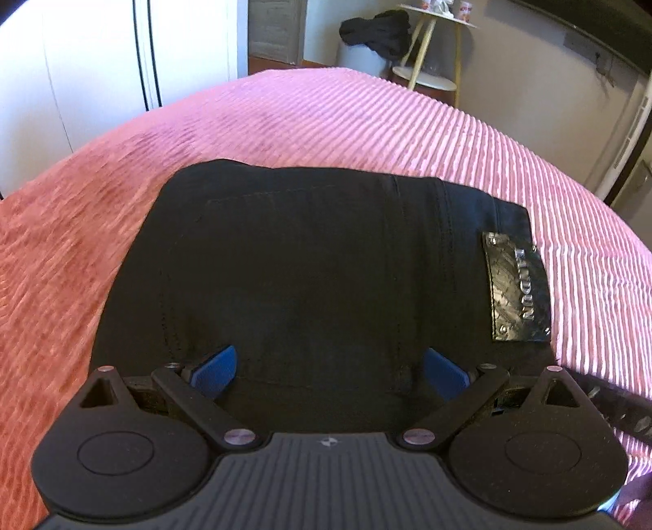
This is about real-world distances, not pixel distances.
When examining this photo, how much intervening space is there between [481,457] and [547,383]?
1.77 inches

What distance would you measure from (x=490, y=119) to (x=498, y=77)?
286 millimetres

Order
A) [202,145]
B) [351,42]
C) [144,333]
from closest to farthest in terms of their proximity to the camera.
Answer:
1. [144,333]
2. [202,145]
3. [351,42]

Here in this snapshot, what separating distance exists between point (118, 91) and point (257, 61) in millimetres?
2271

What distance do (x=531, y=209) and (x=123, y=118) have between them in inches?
55.94

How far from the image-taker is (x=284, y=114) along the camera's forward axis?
1.369 feet

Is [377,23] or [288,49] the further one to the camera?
[288,49]

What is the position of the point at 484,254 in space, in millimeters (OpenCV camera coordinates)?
(125, -18, 226)

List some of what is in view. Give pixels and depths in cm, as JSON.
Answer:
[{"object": "pink ribbed bedspread", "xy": [366, 122], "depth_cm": 42.3}, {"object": "small round side table", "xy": [435, 81], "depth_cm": 143.2}, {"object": "white bin", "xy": [363, 60], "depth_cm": 152.1}]

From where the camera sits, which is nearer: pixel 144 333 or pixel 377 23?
pixel 144 333

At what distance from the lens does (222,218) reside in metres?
0.222

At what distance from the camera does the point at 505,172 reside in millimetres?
387

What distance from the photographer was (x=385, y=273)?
208mm

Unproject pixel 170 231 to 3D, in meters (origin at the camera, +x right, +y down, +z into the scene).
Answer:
(-0.125, -0.035, 0.213)

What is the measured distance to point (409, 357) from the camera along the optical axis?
17.4 centimetres

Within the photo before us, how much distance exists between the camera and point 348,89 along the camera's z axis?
0.507 metres

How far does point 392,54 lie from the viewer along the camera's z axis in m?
1.458

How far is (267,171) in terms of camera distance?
25.6 centimetres
